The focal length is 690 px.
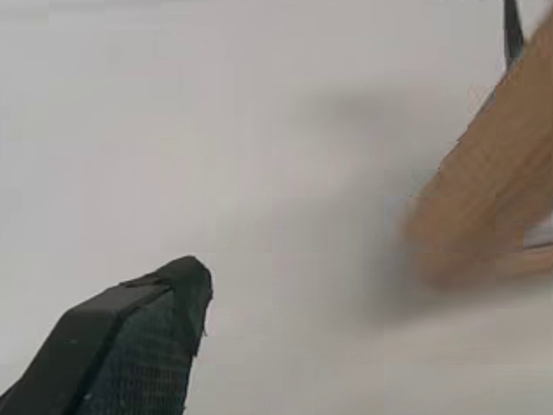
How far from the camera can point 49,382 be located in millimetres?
69

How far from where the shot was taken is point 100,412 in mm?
70

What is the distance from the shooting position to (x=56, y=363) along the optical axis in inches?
2.82

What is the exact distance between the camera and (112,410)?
72mm

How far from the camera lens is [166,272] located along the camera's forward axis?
0.329 ft

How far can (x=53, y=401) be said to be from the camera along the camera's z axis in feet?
0.217

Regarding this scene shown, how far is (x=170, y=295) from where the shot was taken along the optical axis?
9.2 centimetres
